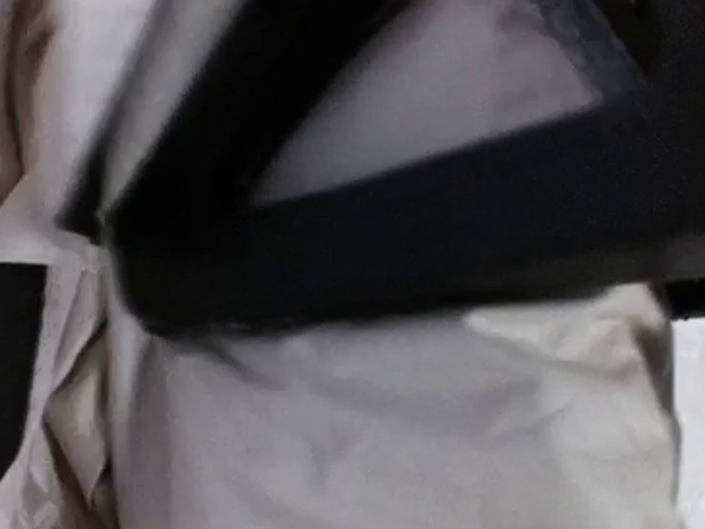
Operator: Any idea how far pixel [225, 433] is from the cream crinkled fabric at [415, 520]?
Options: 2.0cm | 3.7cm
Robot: 2.0cm
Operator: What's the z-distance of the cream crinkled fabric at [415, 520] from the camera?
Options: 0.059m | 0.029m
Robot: 0.059m
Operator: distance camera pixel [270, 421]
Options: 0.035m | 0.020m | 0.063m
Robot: 0.063m
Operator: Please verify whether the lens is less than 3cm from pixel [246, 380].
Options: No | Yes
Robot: No
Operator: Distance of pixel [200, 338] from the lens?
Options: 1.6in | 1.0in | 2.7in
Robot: 2.7in
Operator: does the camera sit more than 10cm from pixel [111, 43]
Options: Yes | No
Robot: No
